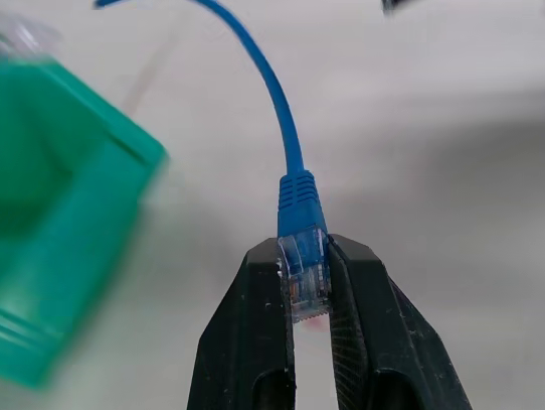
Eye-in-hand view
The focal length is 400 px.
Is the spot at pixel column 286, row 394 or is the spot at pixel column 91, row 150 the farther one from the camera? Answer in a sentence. The spot at pixel column 91, row 150 is more distant.
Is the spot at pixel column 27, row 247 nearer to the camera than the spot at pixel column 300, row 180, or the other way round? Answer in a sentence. The spot at pixel column 300, row 180 is closer to the camera.
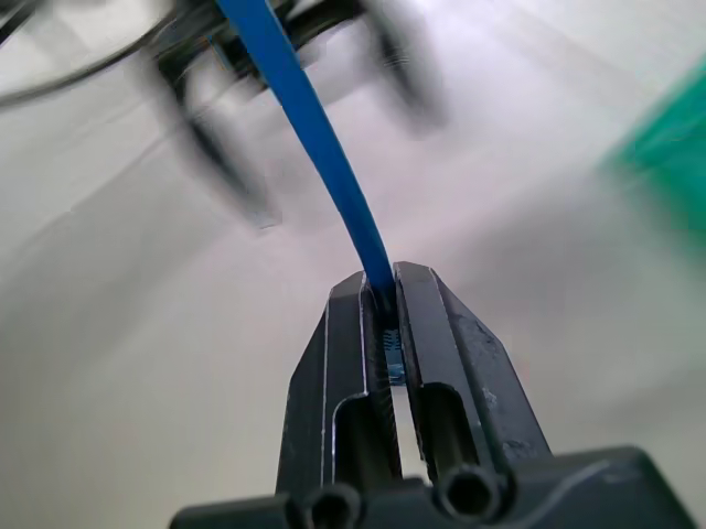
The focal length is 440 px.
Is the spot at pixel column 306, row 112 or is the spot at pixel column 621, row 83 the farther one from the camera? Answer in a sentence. The spot at pixel column 621, row 83 is more distant.
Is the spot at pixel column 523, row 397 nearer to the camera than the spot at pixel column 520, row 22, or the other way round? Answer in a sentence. The spot at pixel column 523, row 397 is closer to the camera.
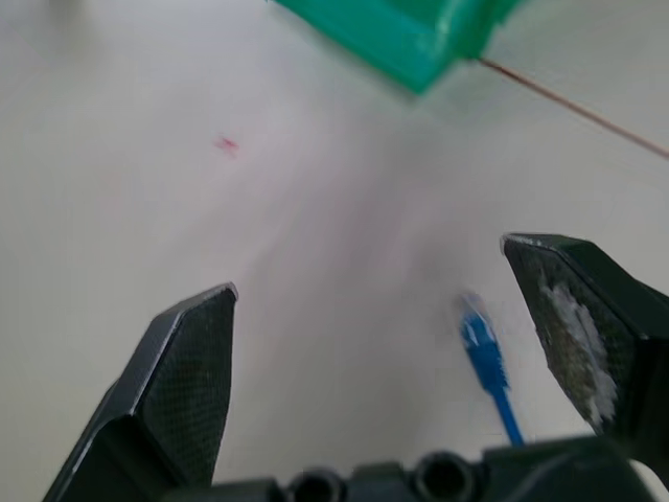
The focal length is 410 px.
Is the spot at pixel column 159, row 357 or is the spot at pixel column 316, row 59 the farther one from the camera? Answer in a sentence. The spot at pixel column 316, row 59 is more distant.
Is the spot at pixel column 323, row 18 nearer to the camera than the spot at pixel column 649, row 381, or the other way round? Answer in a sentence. The spot at pixel column 649, row 381 is closer to the camera.
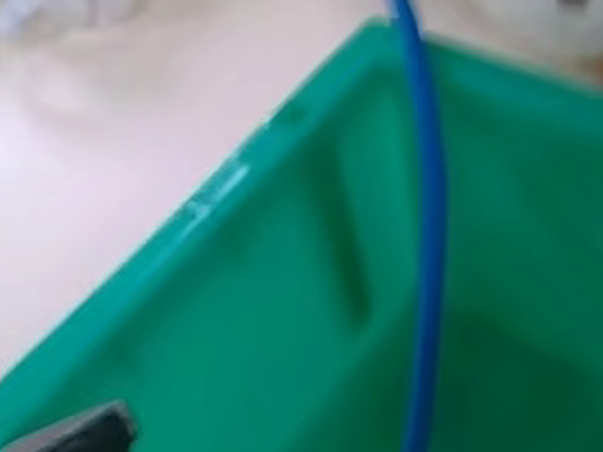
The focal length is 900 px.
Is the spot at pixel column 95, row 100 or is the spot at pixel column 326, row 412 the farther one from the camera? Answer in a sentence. The spot at pixel column 95, row 100 is more distant.
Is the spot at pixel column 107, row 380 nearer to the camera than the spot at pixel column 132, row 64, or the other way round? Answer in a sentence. The spot at pixel column 107, row 380 is closer to the camera.
